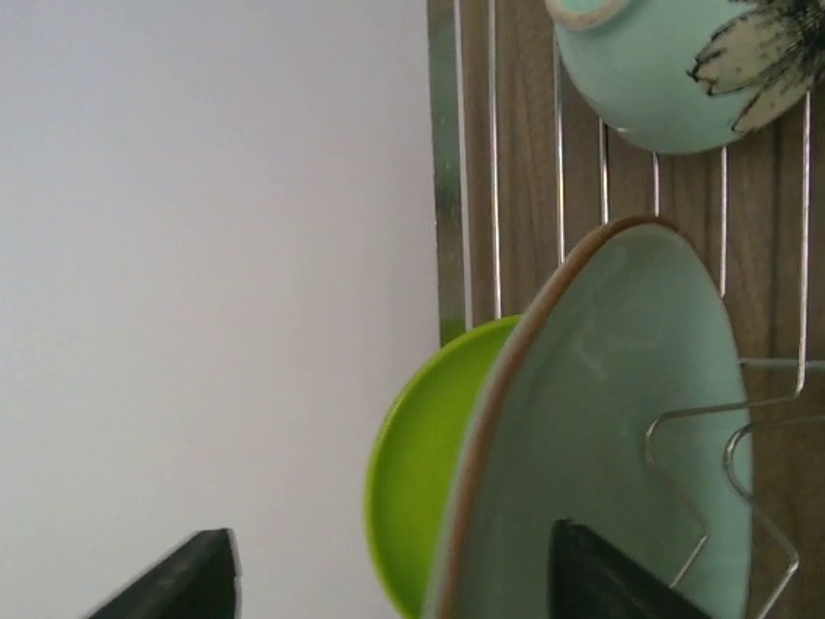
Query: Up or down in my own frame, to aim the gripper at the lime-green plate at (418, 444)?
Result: Down
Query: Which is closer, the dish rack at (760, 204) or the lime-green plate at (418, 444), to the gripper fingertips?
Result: The lime-green plate
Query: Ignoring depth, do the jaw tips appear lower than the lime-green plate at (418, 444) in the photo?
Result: Yes
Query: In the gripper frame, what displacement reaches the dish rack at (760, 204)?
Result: 5.9 inches right; 1.2 inches up; 6.4 inches forward
